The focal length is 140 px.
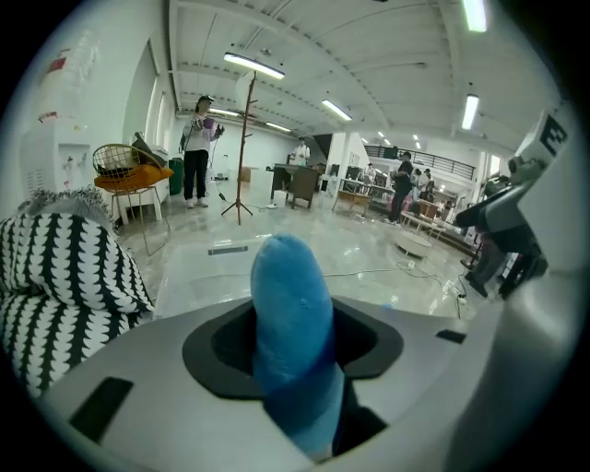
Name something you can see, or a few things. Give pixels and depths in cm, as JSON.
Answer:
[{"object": "blue pillow", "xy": [290, 309], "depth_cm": 6.7}]

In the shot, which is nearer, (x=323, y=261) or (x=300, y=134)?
(x=323, y=261)

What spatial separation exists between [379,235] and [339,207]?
1.629 metres

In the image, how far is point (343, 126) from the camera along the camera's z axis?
14.899 feet

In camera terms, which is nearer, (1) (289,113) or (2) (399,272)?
(2) (399,272)

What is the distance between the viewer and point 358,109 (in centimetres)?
314.8

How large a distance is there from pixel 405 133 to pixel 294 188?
14.014 feet

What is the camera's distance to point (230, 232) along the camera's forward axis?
1261mm

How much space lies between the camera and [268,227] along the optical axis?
1550 mm

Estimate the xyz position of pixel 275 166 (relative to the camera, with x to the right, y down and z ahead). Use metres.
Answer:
(-0.386, -1.315, 2.712)

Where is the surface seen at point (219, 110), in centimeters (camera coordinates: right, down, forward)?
(-267.4, -434.8, 375.6)

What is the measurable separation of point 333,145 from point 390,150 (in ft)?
8.220

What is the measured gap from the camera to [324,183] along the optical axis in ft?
17.940

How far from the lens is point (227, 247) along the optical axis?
0.571m

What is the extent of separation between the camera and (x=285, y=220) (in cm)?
184.8

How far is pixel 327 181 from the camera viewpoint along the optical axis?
17.497ft

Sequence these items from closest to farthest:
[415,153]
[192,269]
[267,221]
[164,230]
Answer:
[192,269] < [164,230] < [267,221] < [415,153]

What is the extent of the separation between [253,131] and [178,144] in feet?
10.094
